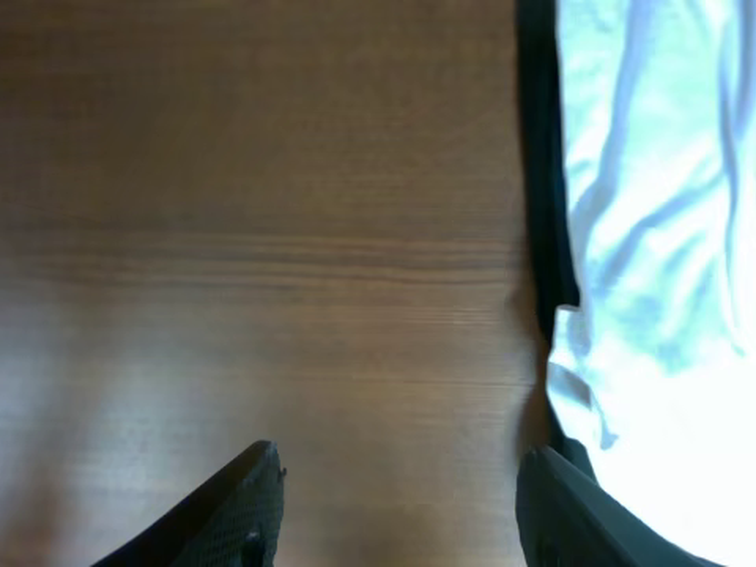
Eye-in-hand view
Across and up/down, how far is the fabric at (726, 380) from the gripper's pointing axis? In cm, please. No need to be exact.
Right 18 cm, then down 9 cm.
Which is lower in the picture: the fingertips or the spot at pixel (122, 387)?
The fingertips.
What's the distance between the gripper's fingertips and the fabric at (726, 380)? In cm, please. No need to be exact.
Roughly 26 cm.
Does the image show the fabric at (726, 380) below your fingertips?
No.
